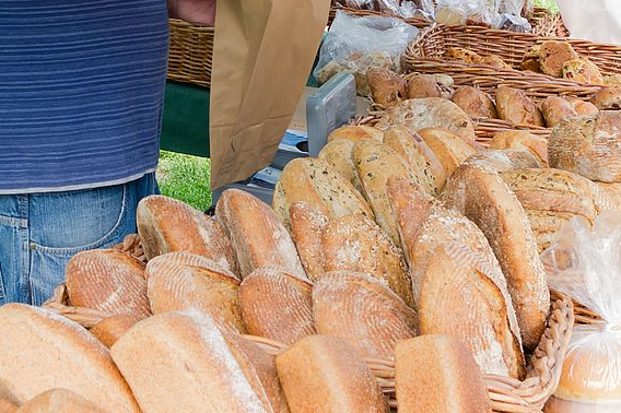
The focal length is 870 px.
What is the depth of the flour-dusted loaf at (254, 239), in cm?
120.5
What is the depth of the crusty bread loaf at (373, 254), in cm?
114.6
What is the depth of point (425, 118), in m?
1.927
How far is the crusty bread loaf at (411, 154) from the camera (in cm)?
147.7
